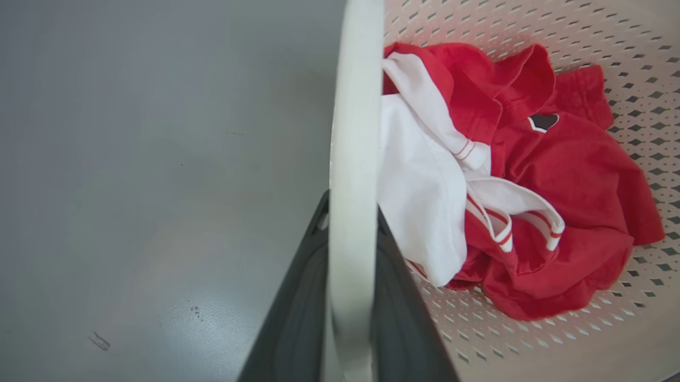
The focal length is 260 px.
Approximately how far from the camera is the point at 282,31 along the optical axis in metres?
0.288

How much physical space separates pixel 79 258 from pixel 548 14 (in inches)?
17.39

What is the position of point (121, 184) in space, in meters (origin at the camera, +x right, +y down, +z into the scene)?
(-0.217, 0.002, 0.253)

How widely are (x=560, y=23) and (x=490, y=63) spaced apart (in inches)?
2.33

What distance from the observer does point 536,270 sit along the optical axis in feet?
0.542

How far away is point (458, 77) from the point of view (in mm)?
181

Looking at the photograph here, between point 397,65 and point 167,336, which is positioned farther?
point 167,336

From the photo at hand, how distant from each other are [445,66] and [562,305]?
19.5cm

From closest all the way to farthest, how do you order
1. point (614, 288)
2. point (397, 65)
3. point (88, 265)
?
point (397, 65)
point (614, 288)
point (88, 265)

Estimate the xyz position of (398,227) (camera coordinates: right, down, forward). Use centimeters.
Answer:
(3.6, 2.7, 15.9)

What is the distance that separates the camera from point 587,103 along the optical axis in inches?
8.29

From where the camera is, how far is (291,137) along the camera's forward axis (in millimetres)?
294

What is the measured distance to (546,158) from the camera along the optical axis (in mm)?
206

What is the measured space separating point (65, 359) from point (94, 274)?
0.098 m

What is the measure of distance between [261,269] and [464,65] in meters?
0.276

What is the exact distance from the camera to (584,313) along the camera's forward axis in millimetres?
188

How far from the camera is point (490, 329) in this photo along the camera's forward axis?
7.17 inches

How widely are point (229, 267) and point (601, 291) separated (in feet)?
1.124

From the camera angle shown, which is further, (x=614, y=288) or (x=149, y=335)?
(x=149, y=335)

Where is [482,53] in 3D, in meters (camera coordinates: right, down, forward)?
(0.103, -0.093, 0.184)

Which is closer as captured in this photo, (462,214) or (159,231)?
(462,214)

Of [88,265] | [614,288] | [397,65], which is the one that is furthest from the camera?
[88,265]

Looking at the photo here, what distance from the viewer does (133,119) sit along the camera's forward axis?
25.3cm
